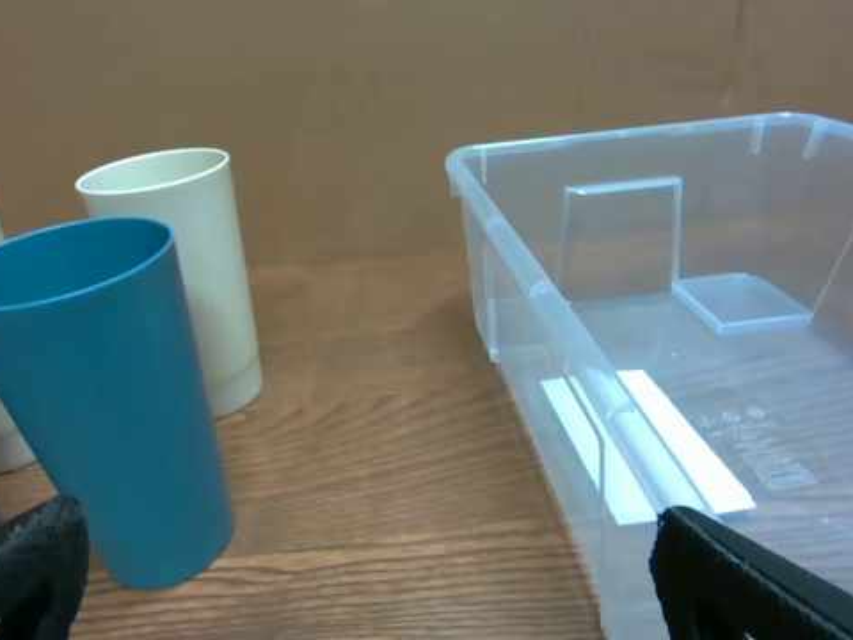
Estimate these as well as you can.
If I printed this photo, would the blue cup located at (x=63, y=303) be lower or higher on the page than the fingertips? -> Higher
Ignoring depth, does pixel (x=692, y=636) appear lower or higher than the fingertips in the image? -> Lower
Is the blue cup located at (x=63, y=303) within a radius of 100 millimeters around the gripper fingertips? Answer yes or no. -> No
